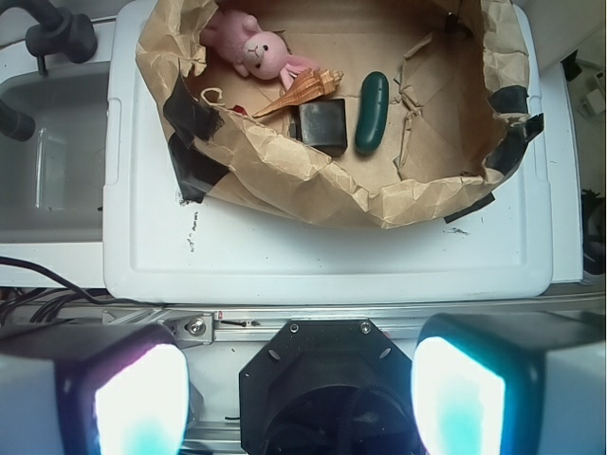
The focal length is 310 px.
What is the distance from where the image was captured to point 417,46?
0.870 feet

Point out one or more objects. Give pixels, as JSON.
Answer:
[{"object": "white worktop", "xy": [313, 261]}]

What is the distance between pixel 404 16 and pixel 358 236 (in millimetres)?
202

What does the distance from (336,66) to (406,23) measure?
77 millimetres

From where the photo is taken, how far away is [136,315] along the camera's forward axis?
0.27m

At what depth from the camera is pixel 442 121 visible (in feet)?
0.87

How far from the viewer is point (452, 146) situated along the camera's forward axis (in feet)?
0.87

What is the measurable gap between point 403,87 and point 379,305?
191 millimetres

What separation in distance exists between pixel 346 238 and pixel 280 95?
0.14 meters

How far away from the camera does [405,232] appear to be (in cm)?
26.8

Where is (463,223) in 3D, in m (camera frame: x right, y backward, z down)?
(0.154, -0.270, -0.008)

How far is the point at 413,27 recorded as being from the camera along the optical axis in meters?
0.27

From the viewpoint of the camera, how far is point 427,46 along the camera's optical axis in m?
0.27

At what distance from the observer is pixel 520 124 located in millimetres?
167

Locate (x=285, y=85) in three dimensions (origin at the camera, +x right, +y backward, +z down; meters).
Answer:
(-0.003, -0.262, -0.124)
